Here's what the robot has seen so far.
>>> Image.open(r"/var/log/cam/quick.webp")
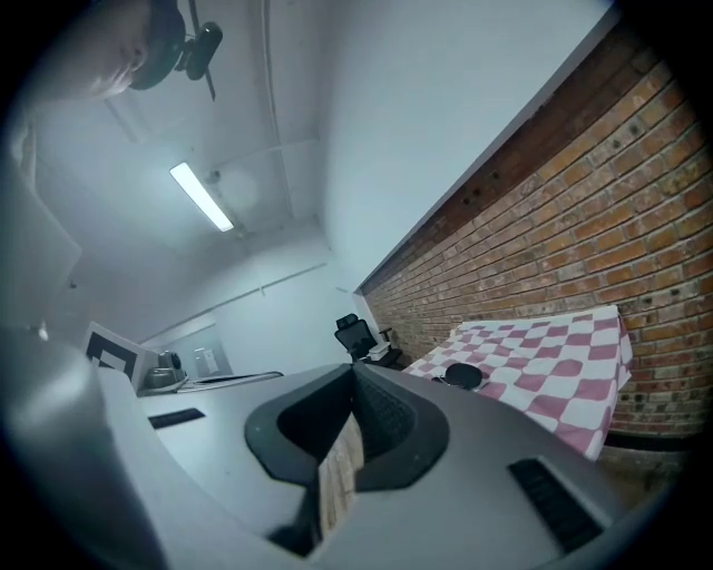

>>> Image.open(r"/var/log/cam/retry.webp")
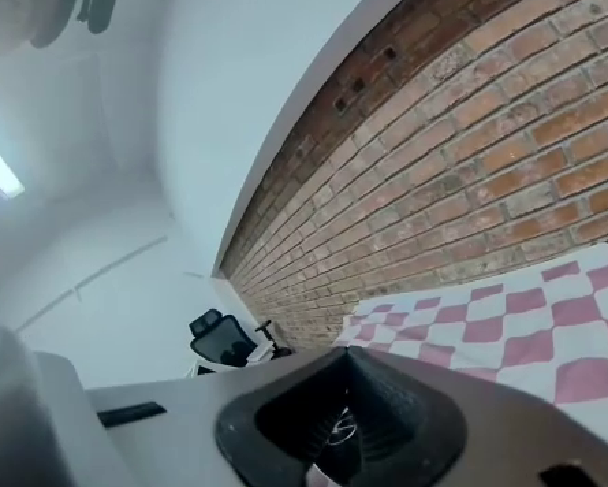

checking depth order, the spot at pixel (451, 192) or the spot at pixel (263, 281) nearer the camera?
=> Pretty sure it's the spot at pixel (451, 192).
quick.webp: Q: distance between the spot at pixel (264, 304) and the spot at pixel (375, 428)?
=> I'd say 10.0 feet.
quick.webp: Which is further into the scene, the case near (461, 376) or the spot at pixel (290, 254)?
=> The spot at pixel (290, 254) is farther.
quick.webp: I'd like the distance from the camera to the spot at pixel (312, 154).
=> 5.9 feet.
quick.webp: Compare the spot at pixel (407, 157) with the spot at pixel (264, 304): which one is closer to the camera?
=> I'd say the spot at pixel (407, 157).
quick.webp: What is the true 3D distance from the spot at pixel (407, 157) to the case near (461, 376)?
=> Best guess: 3.3 feet.
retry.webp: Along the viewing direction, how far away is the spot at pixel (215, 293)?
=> 7.8 feet, roughly.
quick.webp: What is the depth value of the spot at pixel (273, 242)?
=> Depth: 9.5 feet.
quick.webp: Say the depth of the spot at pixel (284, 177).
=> Around 6.5 feet.
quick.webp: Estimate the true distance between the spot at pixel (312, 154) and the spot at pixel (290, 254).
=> ~5.6 feet
